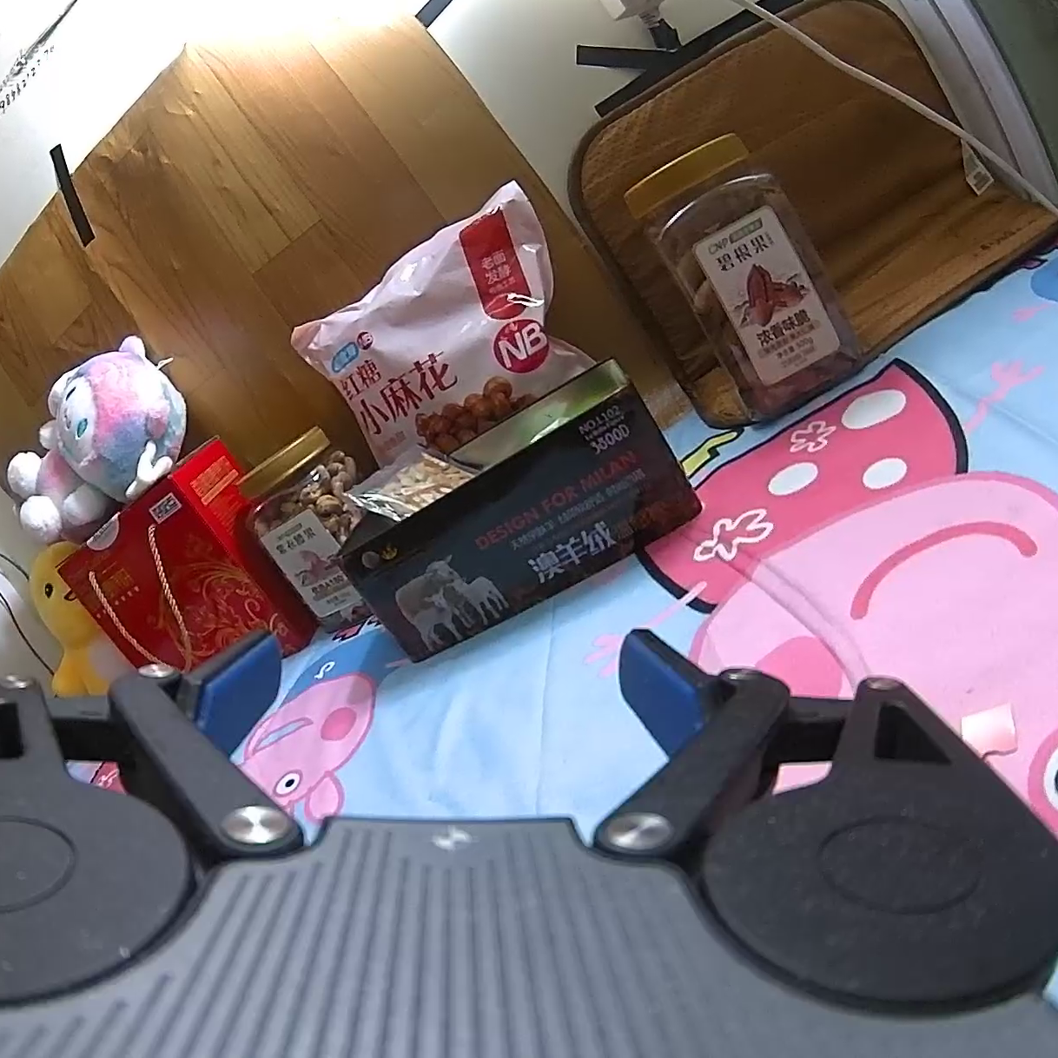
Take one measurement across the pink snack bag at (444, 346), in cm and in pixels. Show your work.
Physical size: about 19.7 cm
Opposite edges: (353, 409), (552, 272)
Size in pixels = sqrt((552 - 353)^2 + (409 - 272)^2) = 242 px
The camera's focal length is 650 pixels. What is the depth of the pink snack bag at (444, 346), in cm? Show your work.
Depth = focal length * physical size / size in pixels = 650 * 19.7 / 242 = 52.9 cm
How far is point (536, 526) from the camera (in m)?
0.355
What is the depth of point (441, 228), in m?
0.523
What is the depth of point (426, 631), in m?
0.387
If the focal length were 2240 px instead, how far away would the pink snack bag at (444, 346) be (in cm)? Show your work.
Depth = focal length * physical size / size in pixels = 2240 * 19.7 / 242 = 182.3 cm
